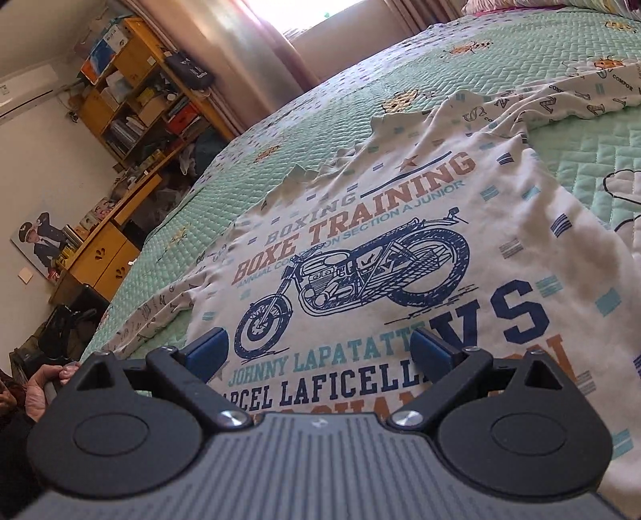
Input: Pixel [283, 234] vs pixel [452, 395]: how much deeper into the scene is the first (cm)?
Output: 24.5 cm
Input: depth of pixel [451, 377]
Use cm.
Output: 7.1 cm
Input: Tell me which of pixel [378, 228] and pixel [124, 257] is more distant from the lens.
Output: pixel [124, 257]
